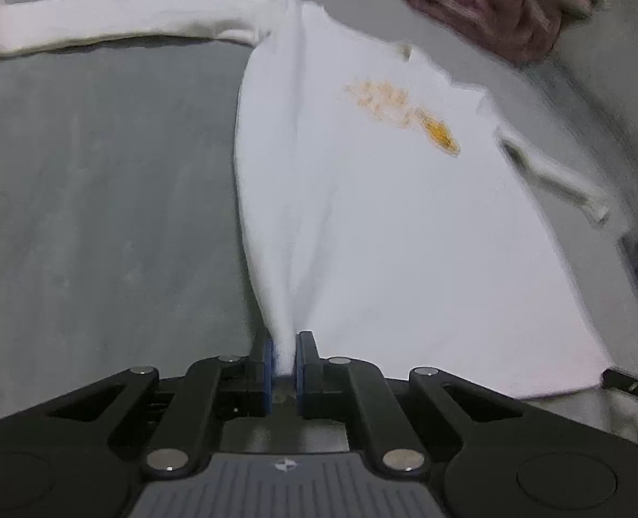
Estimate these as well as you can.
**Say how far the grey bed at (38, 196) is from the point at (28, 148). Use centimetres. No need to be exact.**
4 centimetres

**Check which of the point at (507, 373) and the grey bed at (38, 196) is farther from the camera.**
the point at (507, 373)

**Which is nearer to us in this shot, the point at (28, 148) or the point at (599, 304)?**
the point at (28, 148)

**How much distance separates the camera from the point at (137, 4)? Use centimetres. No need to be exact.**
28 centimetres

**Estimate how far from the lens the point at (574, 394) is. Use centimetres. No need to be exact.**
28 centimetres

